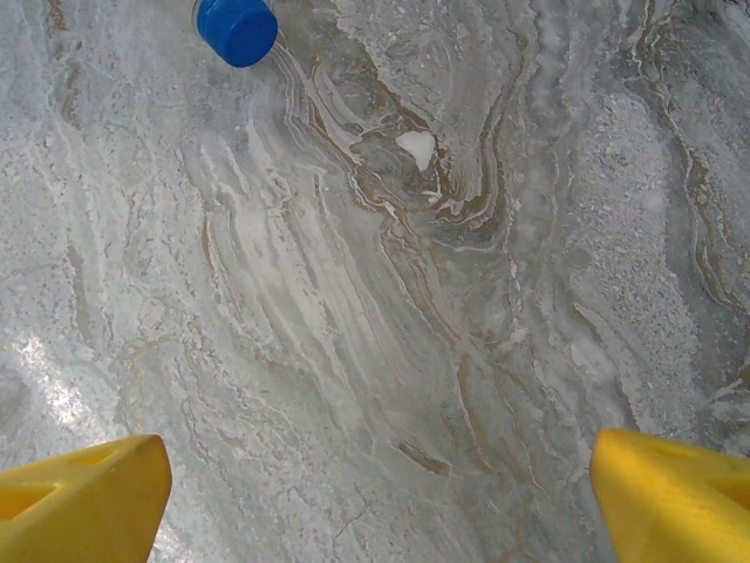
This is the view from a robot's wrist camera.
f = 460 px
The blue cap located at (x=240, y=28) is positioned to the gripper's left.
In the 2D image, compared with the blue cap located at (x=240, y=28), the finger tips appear lower.
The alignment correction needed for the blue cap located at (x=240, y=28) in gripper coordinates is 0.057 meters to the left and 0.087 meters up.
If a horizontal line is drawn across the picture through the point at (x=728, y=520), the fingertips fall above it.
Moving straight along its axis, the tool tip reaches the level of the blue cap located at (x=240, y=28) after 0.148 meters.
